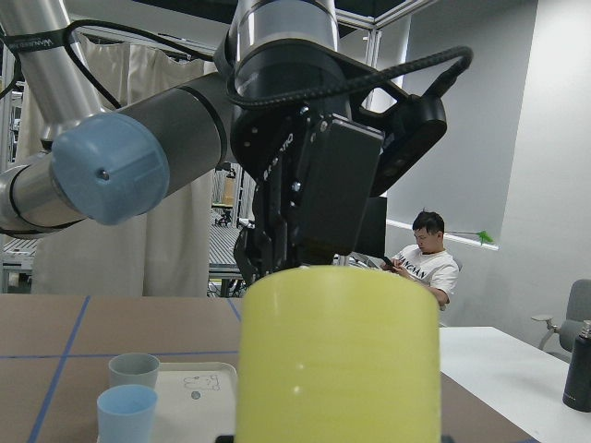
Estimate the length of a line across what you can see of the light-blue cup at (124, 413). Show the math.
Actual size ≈ 6.8 cm
Opposite edges: (98, 413), (153, 413)
Size in the image = 153 - 98 = 55 px
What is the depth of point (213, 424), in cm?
68.4
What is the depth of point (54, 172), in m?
0.359
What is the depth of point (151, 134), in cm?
35.0
